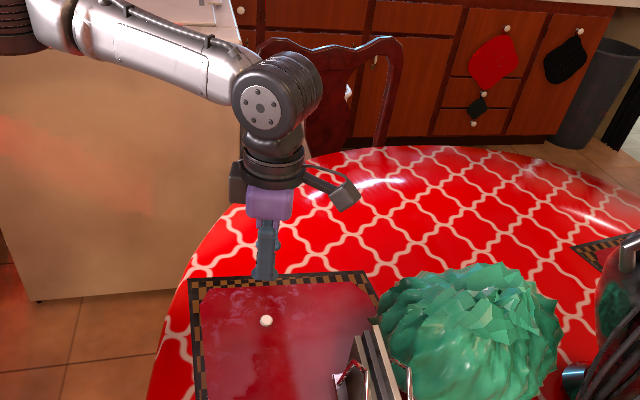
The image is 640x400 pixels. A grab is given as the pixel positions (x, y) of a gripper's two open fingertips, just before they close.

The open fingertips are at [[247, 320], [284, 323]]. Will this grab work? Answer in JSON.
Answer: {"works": true}

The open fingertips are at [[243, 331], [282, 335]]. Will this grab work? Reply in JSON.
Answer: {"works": false, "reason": "misses"}

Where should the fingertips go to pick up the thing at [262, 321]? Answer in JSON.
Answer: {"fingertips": [[251, 320], [281, 322]]}

